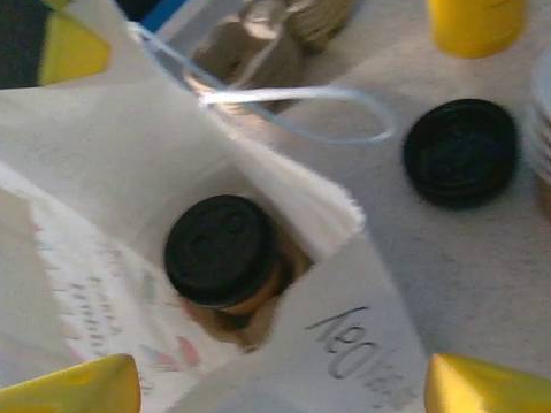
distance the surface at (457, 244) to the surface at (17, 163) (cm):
31.9
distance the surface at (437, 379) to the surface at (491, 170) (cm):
30.1
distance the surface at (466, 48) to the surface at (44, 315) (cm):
42.8
